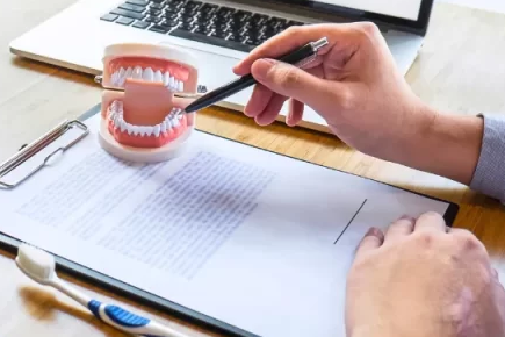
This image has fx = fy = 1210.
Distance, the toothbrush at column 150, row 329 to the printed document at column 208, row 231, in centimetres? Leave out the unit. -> 10.7
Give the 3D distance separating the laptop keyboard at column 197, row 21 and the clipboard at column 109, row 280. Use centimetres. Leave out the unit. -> 38.4
